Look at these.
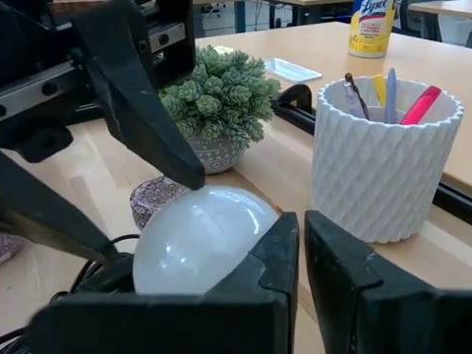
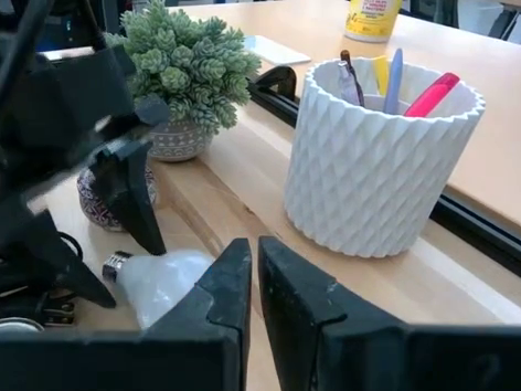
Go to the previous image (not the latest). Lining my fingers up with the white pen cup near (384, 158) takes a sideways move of 7.0 centimeters right.
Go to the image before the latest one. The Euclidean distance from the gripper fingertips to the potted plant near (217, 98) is 24.2 centimeters.
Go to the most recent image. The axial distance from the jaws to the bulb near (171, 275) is 7.8 centimeters.
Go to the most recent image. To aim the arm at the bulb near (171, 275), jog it 3.9 centimeters left and 5.6 centimeters down.
